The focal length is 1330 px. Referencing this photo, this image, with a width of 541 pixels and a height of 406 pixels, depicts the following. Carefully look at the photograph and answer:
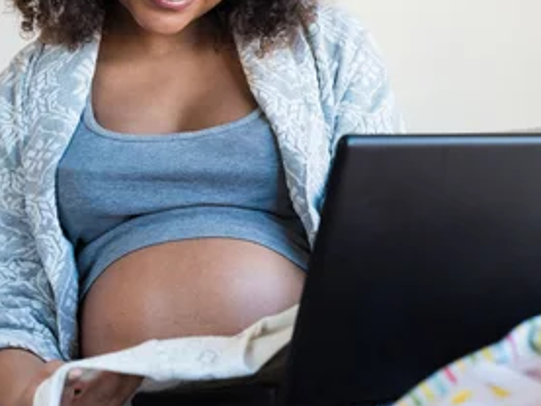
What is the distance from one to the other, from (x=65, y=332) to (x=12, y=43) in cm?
92

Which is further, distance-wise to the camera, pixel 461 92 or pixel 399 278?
pixel 461 92

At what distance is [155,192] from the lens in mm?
1346

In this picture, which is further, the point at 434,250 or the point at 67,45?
the point at 67,45

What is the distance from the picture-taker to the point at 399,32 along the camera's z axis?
73.2 inches

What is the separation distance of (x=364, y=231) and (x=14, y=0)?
0.75 metres

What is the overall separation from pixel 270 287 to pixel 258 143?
0.55ft

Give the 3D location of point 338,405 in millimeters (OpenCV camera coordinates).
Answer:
(55, 162, 1072)

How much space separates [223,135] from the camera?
135 cm

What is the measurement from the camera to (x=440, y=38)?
1.84 metres

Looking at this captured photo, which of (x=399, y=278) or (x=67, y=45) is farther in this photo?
(x=67, y=45)

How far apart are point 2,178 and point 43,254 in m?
0.12

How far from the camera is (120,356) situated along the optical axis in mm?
1005

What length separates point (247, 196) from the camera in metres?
1.35

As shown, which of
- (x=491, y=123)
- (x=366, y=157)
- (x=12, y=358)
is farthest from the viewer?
(x=491, y=123)

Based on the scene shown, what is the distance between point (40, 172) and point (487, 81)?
71 cm

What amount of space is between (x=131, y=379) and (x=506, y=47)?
35.4 inches

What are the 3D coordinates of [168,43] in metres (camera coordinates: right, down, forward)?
(-0.11, -0.18, 1.45)

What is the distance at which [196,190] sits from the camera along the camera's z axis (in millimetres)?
1339

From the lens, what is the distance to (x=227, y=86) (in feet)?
4.63

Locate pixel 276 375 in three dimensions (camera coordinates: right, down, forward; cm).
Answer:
(0, 13, 101)

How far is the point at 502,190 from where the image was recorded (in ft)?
3.05

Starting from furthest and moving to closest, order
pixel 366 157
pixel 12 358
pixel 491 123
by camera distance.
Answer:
1. pixel 491 123
2. pixel 12 358
3. pixel 366 157
